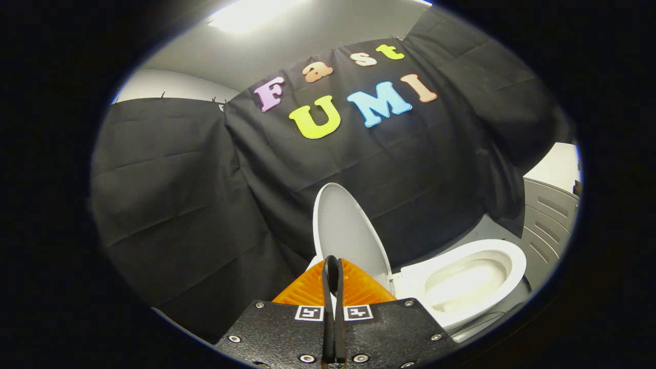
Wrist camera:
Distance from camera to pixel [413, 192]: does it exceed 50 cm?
yes
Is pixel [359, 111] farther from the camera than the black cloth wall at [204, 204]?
yes
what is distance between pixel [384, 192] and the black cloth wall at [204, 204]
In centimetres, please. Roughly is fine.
Approximately 103 cm.
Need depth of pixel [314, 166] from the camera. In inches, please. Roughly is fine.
39 in or so.
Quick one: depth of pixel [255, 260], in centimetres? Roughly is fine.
I'd estimate 80 cm.
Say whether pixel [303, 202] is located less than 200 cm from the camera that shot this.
yes
